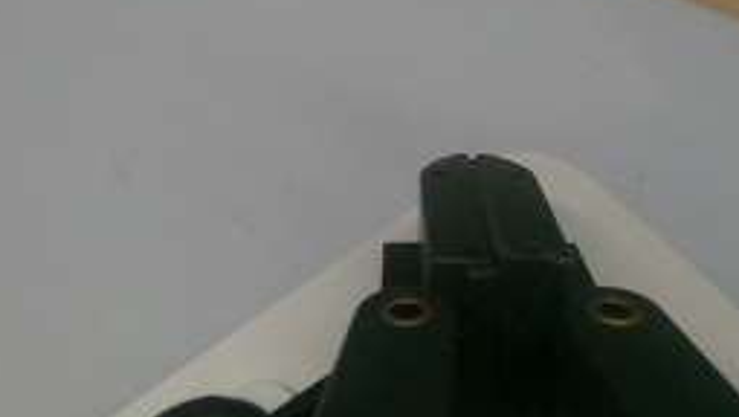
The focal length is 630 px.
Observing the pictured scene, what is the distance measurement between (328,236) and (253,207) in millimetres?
21

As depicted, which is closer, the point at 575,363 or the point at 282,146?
the point at 575,363

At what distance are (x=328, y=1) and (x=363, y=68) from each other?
0.030 meters

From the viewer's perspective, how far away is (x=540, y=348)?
0.237 ft

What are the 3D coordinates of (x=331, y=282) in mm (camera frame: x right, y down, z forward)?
(-6, 13, 110)

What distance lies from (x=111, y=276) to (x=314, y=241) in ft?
0.155

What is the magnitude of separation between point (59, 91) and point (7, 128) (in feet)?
0.055

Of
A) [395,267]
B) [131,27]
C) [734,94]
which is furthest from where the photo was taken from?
[131,27]

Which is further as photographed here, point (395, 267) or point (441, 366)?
point (395, 267)

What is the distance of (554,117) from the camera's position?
16.5 cm

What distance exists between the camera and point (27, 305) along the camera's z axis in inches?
5.83

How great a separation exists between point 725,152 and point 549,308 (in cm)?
11.4

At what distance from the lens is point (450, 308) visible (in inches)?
2.71

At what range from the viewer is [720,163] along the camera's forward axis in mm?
154

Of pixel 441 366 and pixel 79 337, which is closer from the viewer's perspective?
pixel 441 366

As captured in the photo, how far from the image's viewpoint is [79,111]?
0.579 ft

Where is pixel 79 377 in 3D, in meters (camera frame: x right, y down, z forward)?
(-0.061, 0.036, 0.139)

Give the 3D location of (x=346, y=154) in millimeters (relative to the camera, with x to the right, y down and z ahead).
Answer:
(-6, -14, 163)

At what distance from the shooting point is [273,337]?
106 millimetres

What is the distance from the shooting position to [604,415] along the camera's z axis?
2.30 inches

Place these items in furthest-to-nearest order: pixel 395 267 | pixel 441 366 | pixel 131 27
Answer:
1. pixel 131 27
2. pixel 395 267
3. pixel 441 366

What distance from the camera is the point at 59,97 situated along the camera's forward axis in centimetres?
18.0

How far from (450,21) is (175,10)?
85 mm
